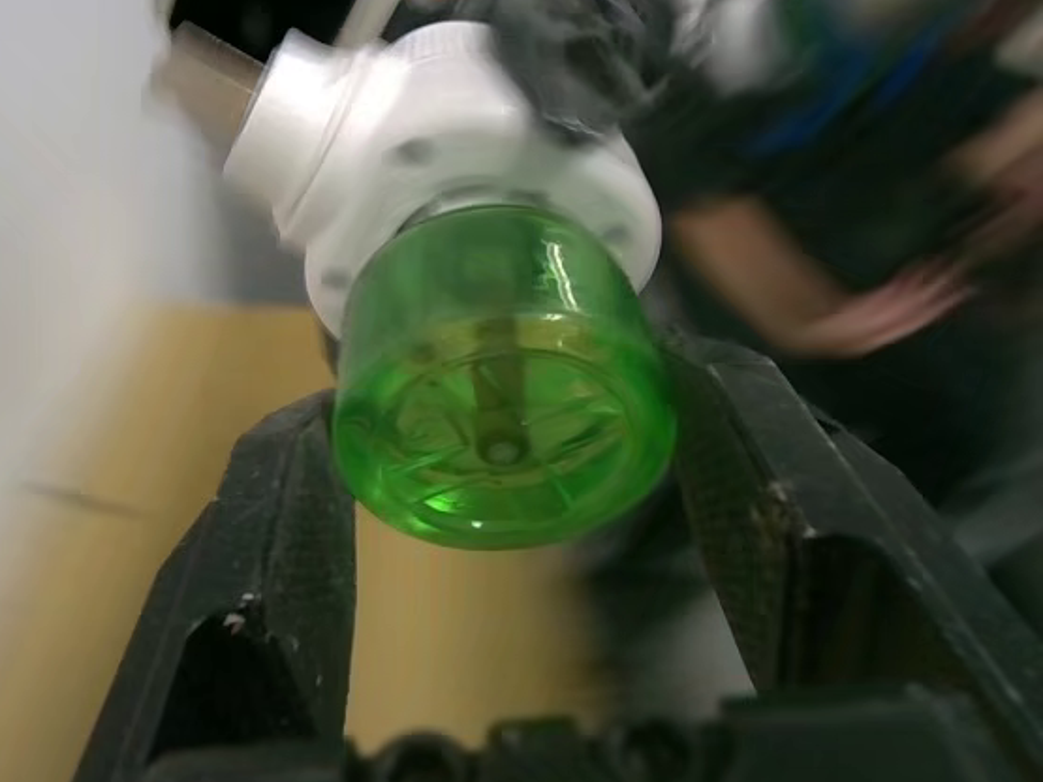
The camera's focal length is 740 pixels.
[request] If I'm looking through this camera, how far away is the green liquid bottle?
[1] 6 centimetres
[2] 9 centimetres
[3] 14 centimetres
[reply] 2
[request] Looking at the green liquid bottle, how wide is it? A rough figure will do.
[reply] 4 centimetres
